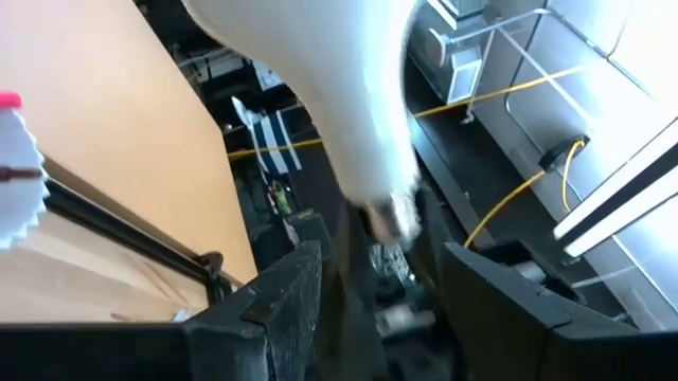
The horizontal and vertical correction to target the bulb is 1.4 cm to the left and 6.4 cm up.
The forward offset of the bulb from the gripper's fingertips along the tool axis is 2.3 cm.
